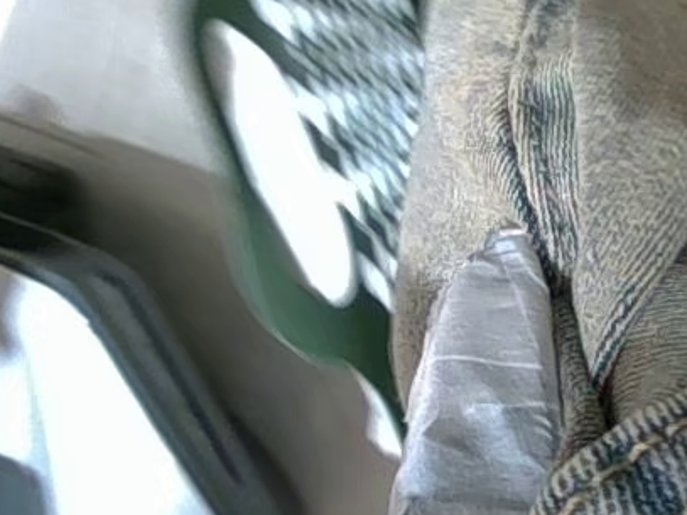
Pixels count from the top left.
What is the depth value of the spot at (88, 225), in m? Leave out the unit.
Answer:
0.76
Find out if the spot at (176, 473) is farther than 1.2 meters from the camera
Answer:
no
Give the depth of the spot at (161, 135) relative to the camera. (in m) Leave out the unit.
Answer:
0.74
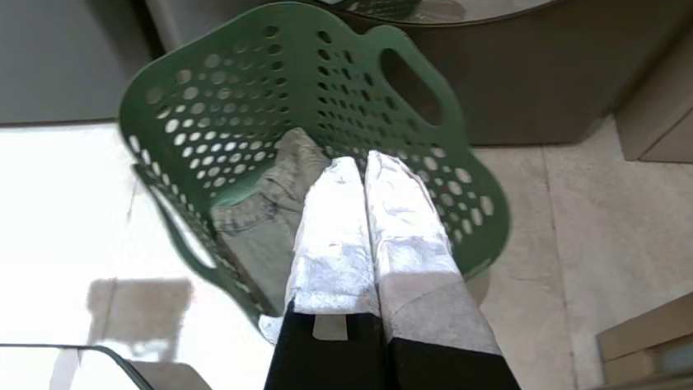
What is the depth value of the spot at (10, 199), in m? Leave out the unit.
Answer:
0.83
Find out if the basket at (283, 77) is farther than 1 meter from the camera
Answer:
no
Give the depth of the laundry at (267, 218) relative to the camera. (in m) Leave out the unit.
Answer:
0.79
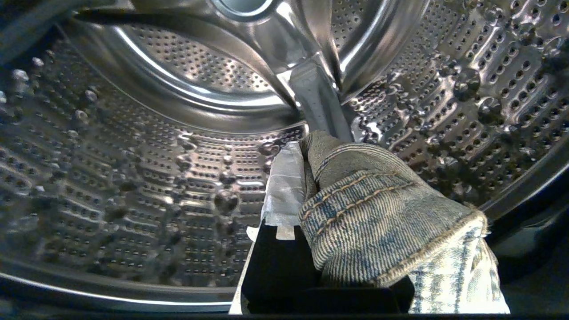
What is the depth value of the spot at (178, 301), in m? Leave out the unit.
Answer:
0.28
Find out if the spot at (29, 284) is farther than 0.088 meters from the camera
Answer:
yes
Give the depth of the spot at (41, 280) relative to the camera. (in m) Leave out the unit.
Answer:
0.22
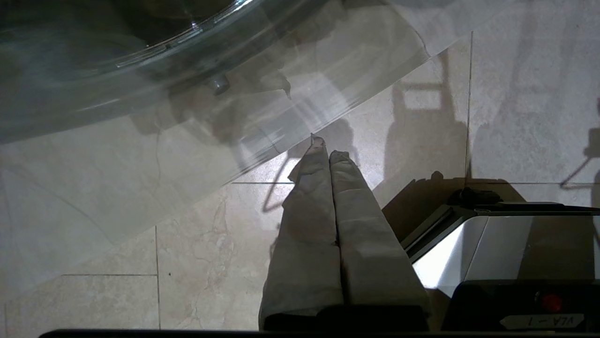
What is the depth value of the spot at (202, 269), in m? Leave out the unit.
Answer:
0.67
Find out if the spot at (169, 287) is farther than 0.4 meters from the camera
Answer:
yes
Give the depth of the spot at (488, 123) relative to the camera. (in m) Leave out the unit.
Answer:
0.65
